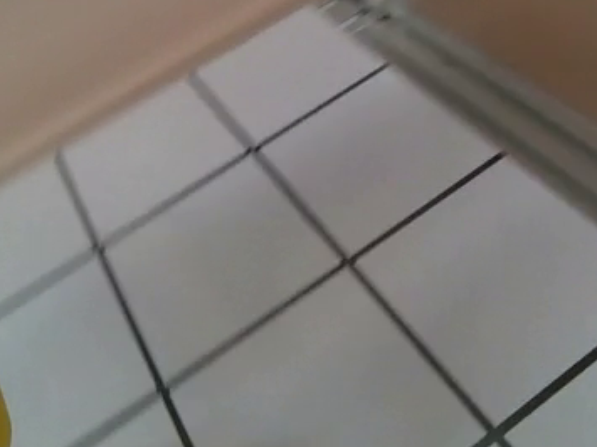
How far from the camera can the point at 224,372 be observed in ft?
0.98

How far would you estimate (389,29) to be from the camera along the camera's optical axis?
1.358ft

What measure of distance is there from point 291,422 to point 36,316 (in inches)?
6.01

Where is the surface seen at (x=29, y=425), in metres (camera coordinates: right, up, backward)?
(-0.121, -0.090, -0.310)

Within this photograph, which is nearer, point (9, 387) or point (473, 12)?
point (9, 387)

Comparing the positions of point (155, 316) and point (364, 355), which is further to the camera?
point (155, 316)

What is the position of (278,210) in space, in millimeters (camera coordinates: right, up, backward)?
(-10, 7, -343)

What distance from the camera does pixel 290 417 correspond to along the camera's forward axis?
277 millimetres

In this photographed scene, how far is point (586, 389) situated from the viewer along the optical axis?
249 mm

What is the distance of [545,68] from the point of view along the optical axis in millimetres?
353

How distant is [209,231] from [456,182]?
0.421ft

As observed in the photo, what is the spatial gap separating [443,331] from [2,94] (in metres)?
0.31

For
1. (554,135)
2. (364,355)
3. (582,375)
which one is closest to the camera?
(582,375)

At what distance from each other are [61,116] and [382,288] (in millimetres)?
264

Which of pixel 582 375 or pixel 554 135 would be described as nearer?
pixel 582 375

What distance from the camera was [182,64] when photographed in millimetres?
451

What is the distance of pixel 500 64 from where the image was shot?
0.36 m

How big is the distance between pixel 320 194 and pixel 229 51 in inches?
5.87

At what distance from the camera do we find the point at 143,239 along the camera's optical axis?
0.36 meters

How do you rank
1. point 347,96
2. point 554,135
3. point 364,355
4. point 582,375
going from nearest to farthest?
1. point 582,375
2. point 364,355
3. point 554,135
4. point 347,96

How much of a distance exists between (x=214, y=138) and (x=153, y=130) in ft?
0.15

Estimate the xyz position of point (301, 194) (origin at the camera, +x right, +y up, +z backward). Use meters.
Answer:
(0.002, 0.016, -0.346)

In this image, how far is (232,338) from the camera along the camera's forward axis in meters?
0.31
